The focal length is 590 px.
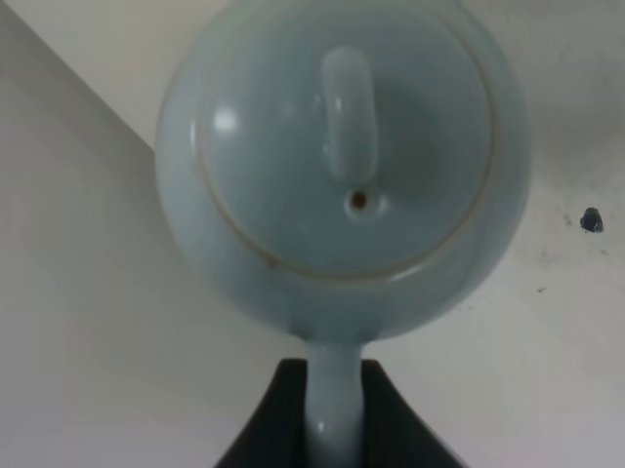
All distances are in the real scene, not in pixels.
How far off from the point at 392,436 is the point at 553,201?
159 mm

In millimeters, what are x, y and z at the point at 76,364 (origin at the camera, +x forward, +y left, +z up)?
(354, 143, -75)

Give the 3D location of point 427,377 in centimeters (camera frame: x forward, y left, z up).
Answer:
(36.3, -6.7, -8.6)

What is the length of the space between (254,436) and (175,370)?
0.30 metres

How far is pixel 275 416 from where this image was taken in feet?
0.32

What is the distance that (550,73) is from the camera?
0.622 feet

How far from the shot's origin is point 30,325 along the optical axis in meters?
0.35

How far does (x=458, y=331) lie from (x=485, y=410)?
71 millimetres

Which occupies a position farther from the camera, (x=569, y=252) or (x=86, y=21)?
(x=86, y=21)

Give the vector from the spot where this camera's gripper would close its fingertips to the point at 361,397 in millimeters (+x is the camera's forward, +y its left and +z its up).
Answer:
(-23, -4, 3)

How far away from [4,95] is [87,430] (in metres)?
0.21

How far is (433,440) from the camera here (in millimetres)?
92

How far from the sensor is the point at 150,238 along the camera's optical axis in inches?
15.36

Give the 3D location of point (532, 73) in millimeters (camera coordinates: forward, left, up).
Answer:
(193, -69, 53)

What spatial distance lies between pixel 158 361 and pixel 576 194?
268 mm

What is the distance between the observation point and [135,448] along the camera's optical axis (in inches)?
14.13

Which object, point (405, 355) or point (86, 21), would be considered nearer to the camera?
point (86, 21)

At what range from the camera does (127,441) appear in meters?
0.36

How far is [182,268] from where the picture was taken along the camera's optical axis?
1.298 ft

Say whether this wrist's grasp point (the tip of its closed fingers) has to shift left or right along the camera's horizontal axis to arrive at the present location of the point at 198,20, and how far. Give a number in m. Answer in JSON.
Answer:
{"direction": "left", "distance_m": 0.054}

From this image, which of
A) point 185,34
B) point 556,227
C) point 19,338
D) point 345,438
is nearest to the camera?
point 345,438

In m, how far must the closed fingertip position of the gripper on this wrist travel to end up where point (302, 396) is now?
0.02

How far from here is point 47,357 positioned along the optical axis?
1.140 feet

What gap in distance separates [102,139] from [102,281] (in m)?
0.09

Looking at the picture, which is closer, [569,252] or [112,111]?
[569,252]

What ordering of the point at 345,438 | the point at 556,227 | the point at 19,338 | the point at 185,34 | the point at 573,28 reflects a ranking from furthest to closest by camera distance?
the point at 19,338
the point at 185,34
the point at 556,227
the point at 573,28
the point at 345,438

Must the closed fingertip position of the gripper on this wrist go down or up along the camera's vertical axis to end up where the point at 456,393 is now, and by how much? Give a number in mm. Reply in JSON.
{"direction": "down", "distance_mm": 63}
